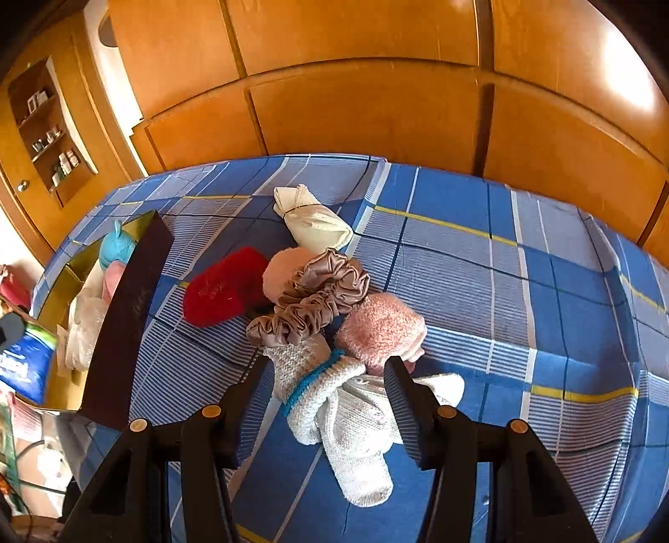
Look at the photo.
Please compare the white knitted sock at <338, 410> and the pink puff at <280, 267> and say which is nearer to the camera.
white knitted sock
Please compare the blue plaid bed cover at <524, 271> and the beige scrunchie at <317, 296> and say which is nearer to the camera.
beige scrunchie
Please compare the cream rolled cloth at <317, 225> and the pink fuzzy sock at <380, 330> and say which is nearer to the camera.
pink fuzzy sock
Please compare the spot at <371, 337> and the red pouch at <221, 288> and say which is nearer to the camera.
spot at <371, 337>
